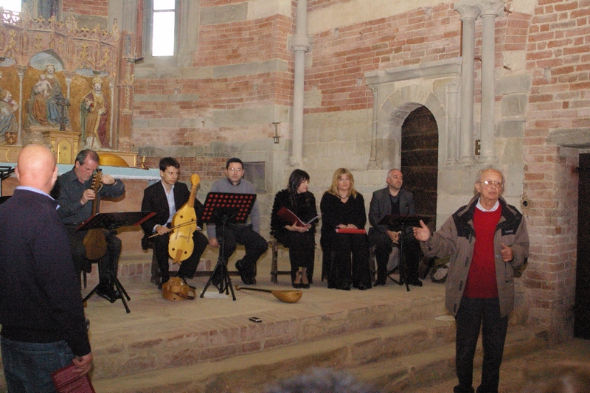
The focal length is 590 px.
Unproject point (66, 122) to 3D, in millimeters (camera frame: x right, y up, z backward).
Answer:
(-3640, 1184, -9344)

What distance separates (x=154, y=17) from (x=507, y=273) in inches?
392

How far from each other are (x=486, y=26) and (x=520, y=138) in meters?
1.55

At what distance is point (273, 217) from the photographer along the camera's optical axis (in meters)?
7.27

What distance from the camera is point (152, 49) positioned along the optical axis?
1198 cm

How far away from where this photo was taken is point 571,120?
7.25m

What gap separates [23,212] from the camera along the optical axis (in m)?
2.57

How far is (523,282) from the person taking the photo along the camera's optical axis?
770 cm

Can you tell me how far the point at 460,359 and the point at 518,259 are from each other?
882 mm

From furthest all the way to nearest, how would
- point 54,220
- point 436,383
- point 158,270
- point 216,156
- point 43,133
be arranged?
point 216,156 > point 43,133 > point 158,270 > point 436,383 > point 54,220

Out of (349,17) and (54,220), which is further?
(349,17)

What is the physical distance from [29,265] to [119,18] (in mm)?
10168

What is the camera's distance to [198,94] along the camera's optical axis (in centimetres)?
1128

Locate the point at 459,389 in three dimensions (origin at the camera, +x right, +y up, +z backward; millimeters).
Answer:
(1275, -1501, -4566)

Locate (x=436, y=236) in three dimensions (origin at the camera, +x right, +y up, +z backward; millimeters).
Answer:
(1085, -306, -4516)

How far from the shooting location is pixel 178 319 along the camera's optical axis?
5250 millimetres

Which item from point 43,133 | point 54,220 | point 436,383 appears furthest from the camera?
point 43,133

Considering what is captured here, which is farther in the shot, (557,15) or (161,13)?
(161,13)

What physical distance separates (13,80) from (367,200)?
5.83m

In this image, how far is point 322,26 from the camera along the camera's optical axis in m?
10.3

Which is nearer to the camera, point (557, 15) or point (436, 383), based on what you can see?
point (436, 383)

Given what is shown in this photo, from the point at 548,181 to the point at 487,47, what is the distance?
194 cm

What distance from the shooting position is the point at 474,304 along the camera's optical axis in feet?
14.4
